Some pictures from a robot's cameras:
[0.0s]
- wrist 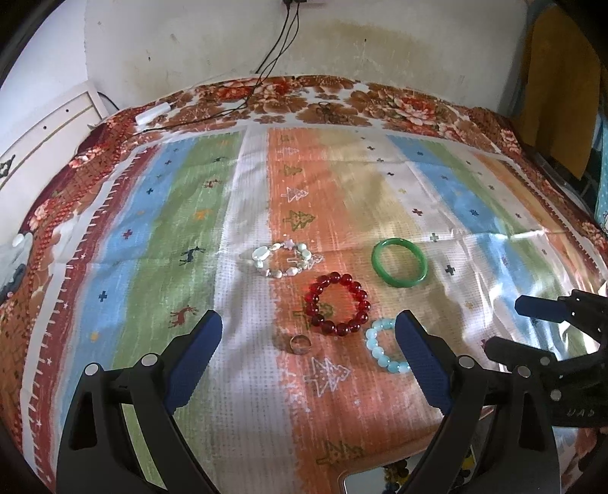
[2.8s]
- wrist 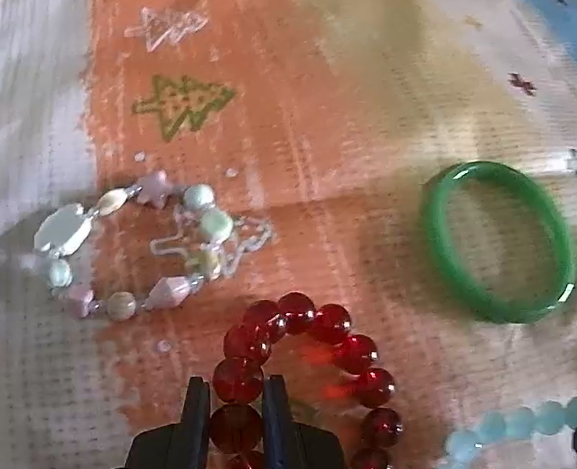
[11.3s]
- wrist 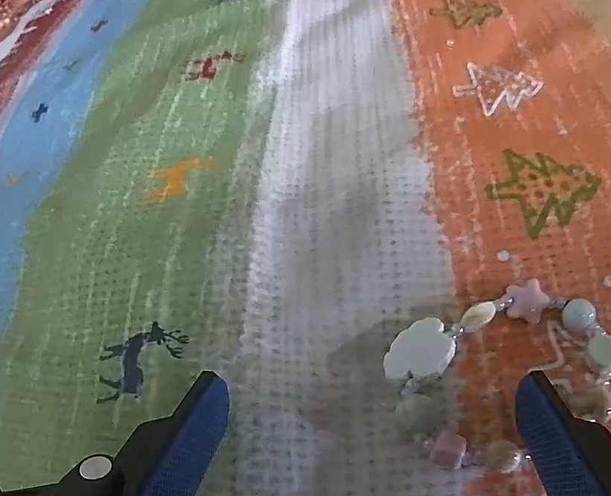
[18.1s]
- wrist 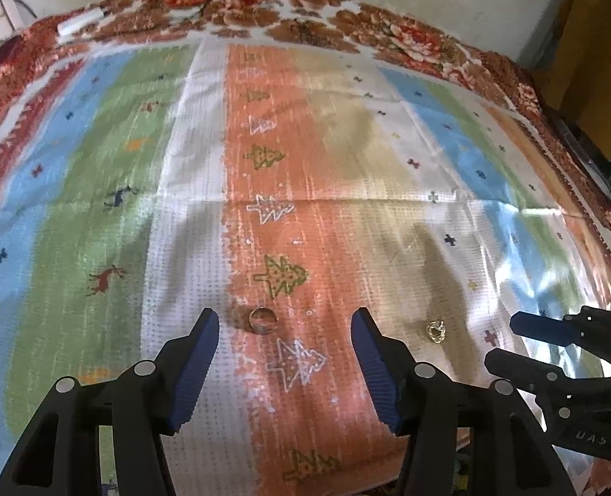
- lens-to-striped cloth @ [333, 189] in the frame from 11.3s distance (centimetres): 16
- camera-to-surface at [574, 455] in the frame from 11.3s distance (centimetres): 7
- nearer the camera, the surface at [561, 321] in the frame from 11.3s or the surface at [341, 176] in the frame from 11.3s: surface at [561, 321] in the frame from 11.3s
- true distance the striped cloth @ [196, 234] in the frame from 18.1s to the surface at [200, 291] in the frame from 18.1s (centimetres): 5
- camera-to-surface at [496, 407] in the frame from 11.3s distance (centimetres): 11
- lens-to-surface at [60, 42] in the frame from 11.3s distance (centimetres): 32
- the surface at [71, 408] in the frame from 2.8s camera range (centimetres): 13
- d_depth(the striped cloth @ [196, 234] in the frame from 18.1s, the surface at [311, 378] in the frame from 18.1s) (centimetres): 4
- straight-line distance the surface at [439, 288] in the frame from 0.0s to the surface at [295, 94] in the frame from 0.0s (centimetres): 77
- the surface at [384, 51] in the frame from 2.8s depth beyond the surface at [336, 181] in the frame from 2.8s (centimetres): 5
